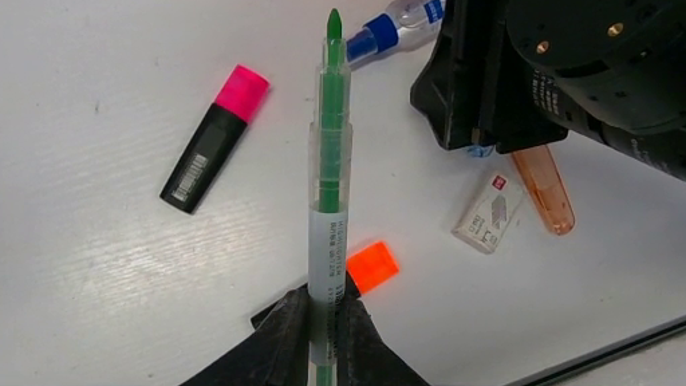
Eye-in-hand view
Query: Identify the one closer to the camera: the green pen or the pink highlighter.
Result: green pen
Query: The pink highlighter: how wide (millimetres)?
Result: 25
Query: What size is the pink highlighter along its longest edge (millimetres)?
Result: 104
